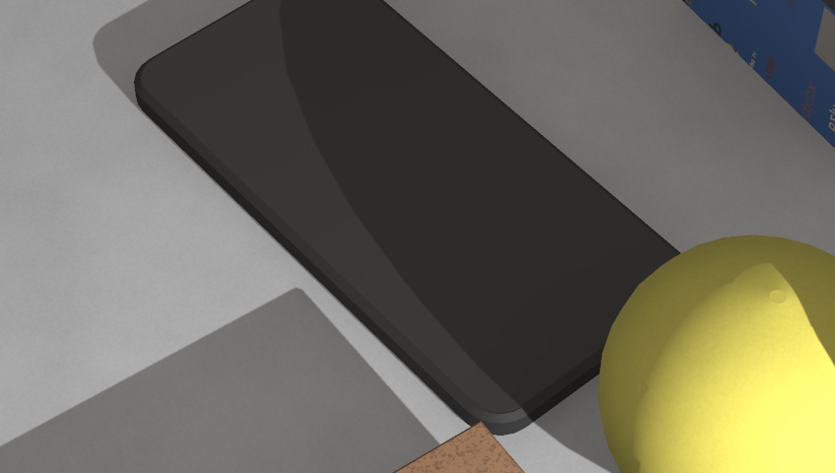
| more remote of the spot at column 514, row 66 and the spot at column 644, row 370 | the spot at column 514, row 66 |
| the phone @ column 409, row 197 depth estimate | 53 cm |
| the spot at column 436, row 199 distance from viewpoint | 53 cm |
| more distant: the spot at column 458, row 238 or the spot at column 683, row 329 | the spot at column 458, row 238 |
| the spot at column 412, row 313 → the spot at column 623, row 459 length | 7 cm |
